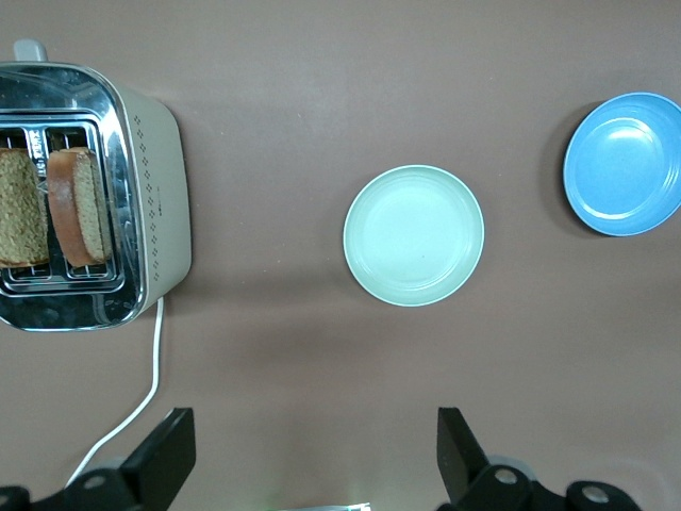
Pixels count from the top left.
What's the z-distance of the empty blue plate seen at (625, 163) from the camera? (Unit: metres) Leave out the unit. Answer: 0.591
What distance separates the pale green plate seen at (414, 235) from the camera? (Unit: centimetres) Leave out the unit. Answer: 59.1
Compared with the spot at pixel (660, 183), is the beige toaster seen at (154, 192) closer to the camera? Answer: Yep.
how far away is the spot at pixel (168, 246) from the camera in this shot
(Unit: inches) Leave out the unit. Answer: 18.5
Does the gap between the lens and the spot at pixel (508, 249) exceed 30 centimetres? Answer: Yep.
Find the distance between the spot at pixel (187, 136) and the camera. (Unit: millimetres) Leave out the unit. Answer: 546
